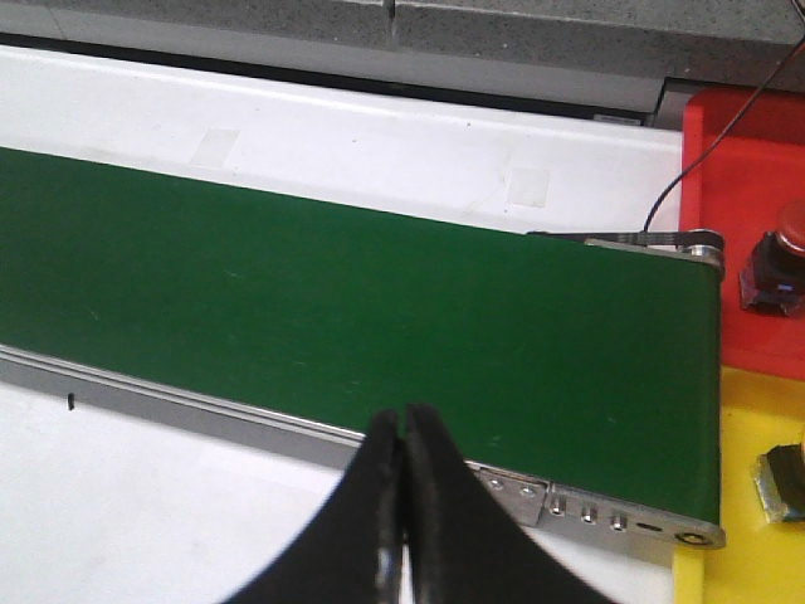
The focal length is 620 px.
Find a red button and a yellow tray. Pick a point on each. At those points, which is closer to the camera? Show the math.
Red button: at (793, 214), depth ~ 36.2 cm
Yellow tray: at (759, 569), depth ~ 32.8 cm
Depths: 32.8 < 36.2
Closer to the camera: yellow tray
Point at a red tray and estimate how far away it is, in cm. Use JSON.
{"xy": [752, 175], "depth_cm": 47.9}
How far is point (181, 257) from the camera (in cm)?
39.2
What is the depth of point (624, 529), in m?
0.296
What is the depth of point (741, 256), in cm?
43.8
